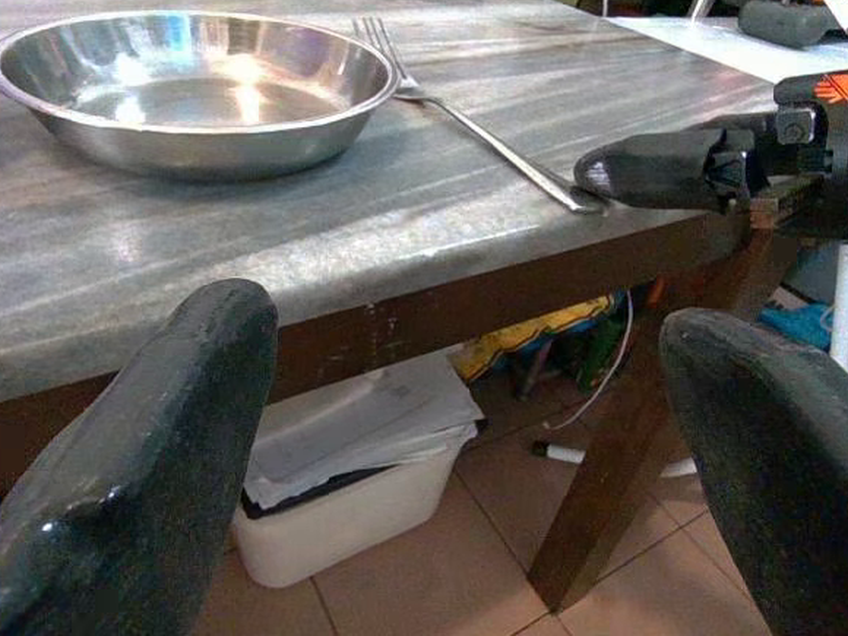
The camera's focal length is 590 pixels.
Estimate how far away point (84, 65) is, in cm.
25.1
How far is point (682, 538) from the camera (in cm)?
95.5
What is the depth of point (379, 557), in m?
0.872
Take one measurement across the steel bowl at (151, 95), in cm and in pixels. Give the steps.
Physical size: about 13.6 cm
Edges: (6, 95), (389, 95)
Size in pixels = 389 - 6 = 383 px
